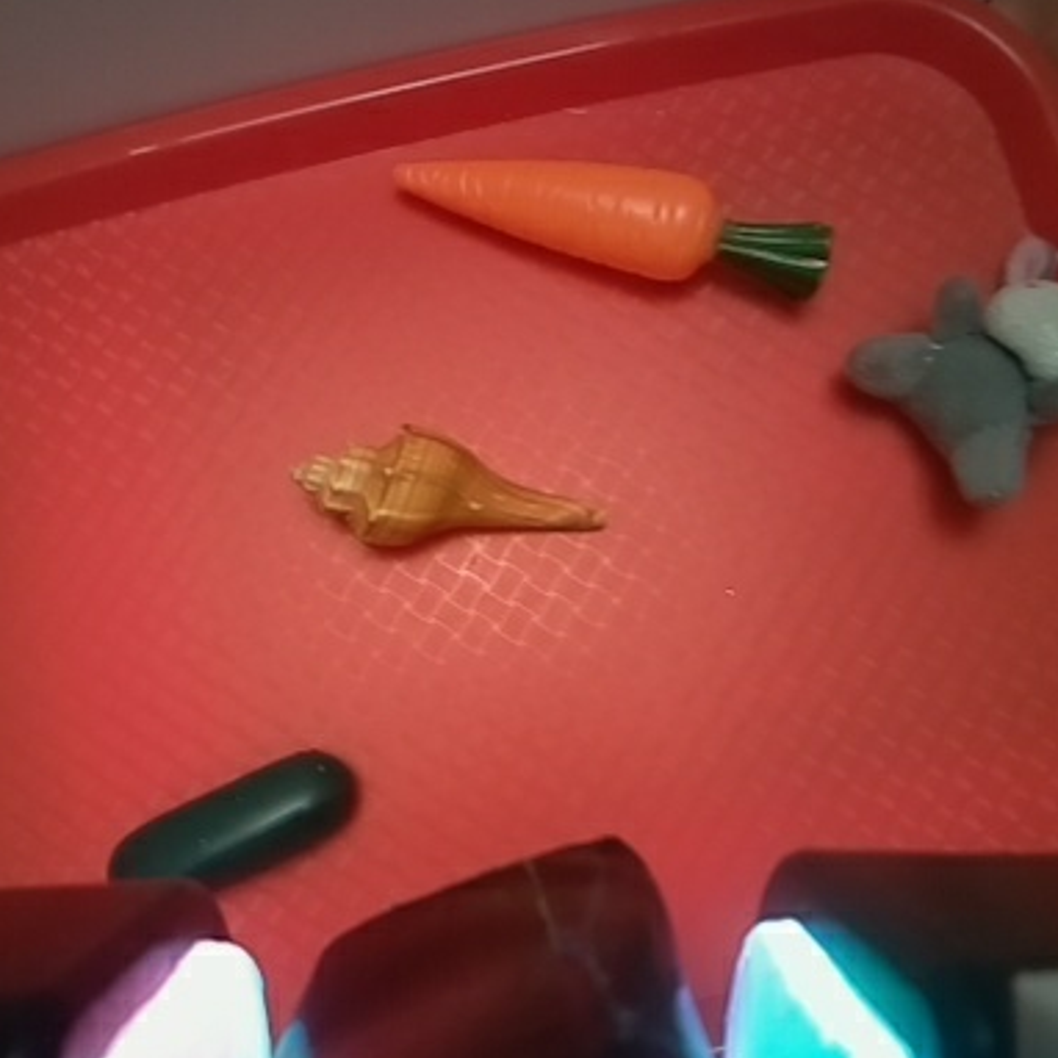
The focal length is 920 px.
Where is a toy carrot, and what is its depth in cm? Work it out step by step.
Position in the image: (641, 220)
Edge pixels: (396, 180), (830, 253)
Span in pixels = √((830 - 396)² + (253 - 180)²) = 440 px
True span ≈ 12.6 cm
Depth = focal length × true span / span in pixels = 920 × 12.6 / 440 = 26.3 cm
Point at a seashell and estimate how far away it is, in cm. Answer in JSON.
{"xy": [419, 488], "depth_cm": 24.3}
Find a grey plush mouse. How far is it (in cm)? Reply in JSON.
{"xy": [1015, 364], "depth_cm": 23.8}
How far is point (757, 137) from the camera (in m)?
0.27
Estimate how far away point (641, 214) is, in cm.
25.1
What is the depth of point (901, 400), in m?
0.25
